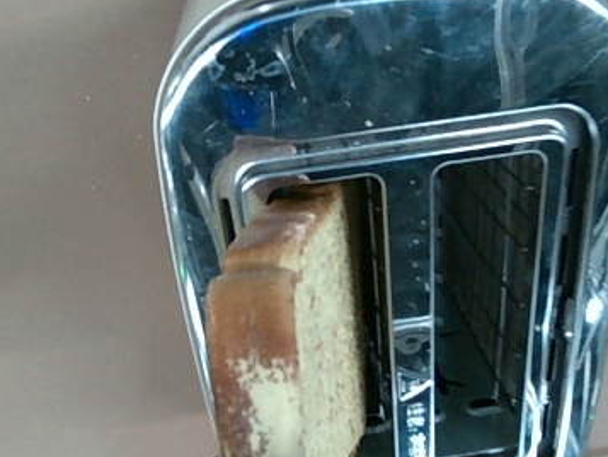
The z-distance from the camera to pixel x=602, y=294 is 23.6 cm.
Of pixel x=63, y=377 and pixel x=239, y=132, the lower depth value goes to pixel x=239, y=132.
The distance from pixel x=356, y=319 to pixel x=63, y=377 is 29.2 cm.
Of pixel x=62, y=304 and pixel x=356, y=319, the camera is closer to pixel x=356, y=319.
